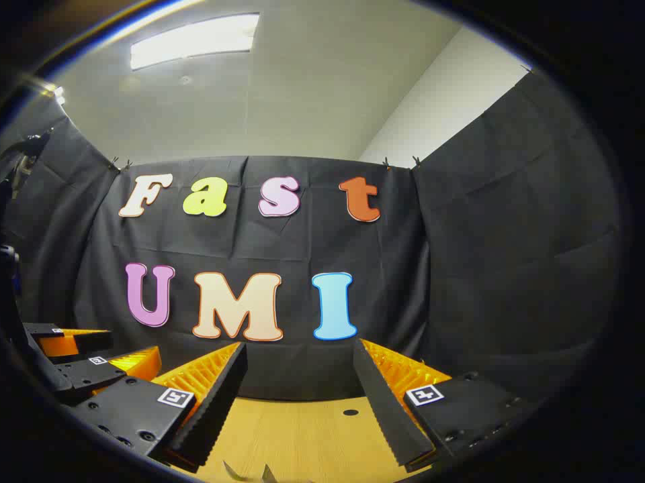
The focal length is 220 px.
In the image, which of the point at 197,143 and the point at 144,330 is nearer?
the point at 144,330

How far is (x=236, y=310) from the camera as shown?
0.582 metres

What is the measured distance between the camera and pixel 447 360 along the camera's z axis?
528mm

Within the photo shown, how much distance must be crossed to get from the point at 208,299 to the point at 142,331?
1.065 feet

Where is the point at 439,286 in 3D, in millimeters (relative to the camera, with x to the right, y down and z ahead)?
(401, 167, 640)

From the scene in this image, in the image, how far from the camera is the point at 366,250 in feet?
2.375

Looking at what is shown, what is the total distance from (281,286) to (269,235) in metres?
0.190

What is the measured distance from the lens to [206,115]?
0.807m

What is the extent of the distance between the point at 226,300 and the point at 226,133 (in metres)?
0.858

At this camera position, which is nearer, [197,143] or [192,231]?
[192,231]

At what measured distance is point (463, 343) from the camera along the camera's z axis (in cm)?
50.0

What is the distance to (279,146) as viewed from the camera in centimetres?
96.4

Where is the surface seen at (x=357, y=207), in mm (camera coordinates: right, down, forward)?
(128, -139, 762)

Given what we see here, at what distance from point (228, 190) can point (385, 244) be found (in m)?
0.598

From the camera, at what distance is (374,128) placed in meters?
1.081

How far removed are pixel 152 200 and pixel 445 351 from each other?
1.200 m

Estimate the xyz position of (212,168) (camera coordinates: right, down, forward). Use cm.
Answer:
(-40.6, -31.7, 69.3)

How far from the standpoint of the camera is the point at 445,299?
0.609m

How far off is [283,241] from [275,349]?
1.275 ft

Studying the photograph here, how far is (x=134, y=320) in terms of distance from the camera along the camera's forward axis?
0.487 metres
